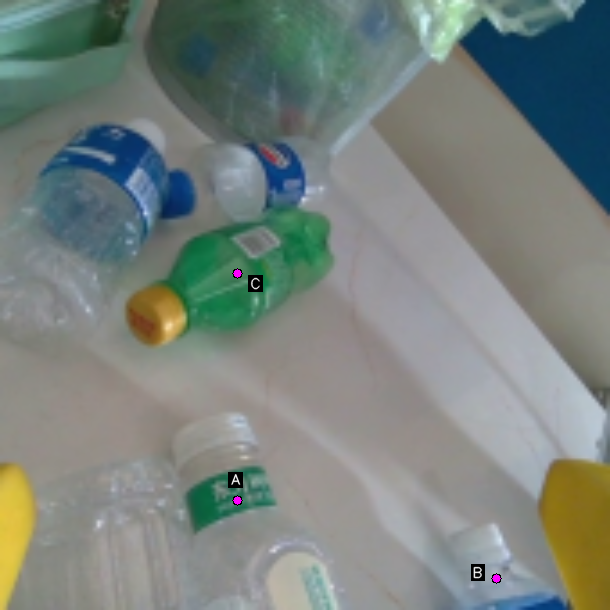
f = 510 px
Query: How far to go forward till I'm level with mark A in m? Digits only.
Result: 0.093
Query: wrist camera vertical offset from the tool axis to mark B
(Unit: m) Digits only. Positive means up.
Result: -0.201
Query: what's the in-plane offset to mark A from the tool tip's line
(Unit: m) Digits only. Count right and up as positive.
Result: [-0.019, -0.105]
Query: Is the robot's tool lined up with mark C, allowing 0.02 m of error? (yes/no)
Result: no
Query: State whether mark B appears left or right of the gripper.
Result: right
